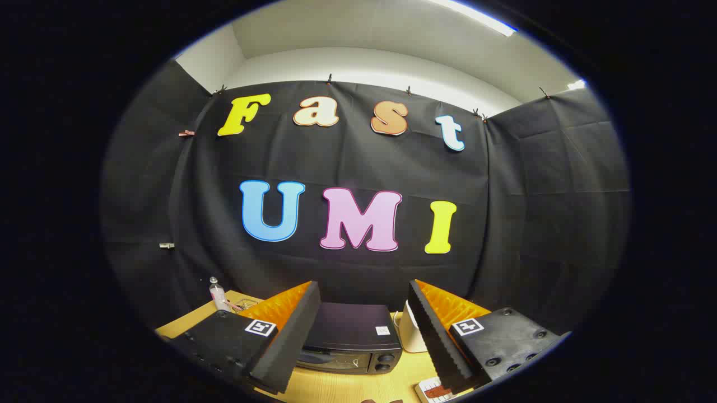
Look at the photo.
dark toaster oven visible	Yes
